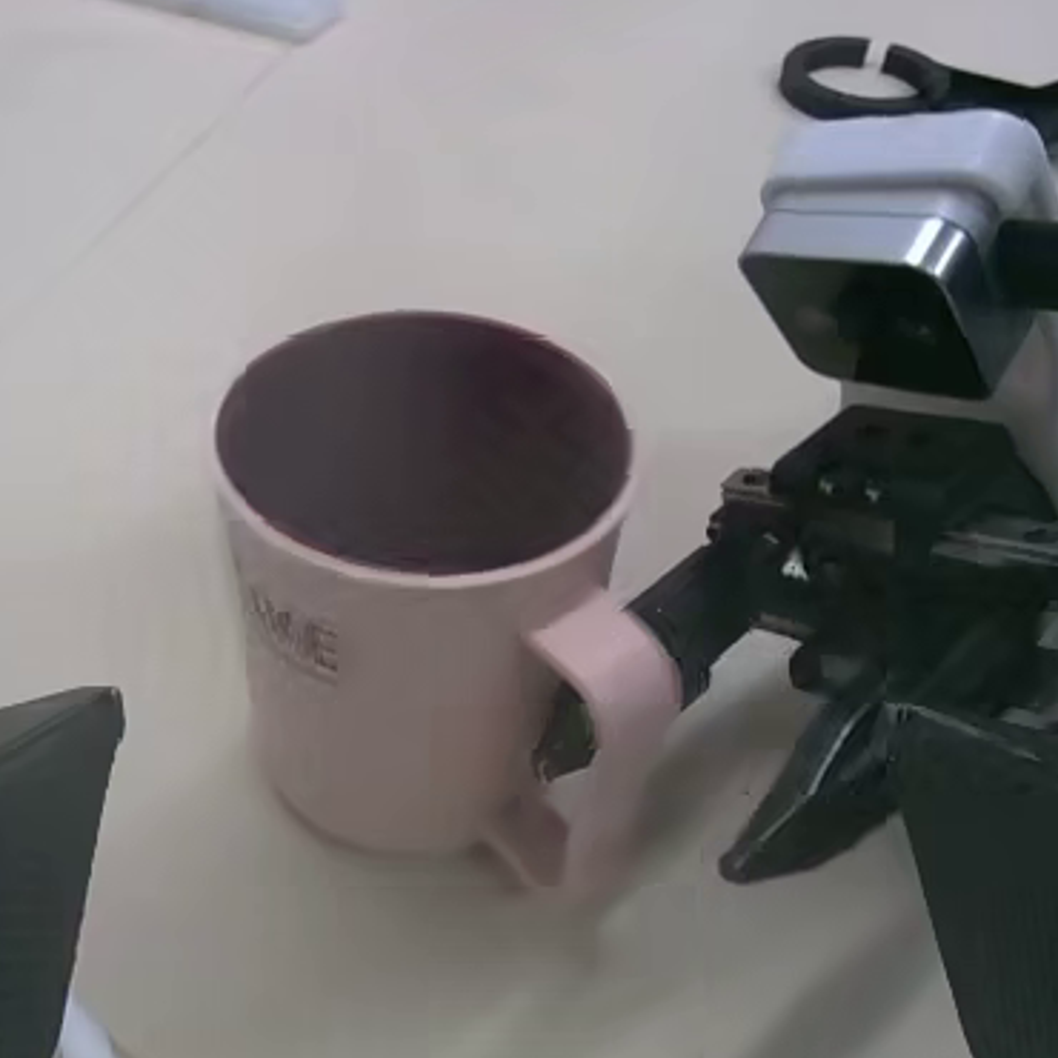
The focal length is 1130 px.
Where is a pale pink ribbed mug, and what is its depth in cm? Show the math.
Location: (424, 470)
Opposite edges: (411, 314), (482, 841)
Apparent span = sqrt((482 - 411)^2 + (841 - 314)^2) = 532 px
True span ≈ 12.0 cm
Distance from the camera = focal length * true span / apparent span = 1130 * 12.0 / 532 = 25.5 cm
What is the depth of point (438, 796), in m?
0.25
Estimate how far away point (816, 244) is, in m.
0.20
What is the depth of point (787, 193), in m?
0.21
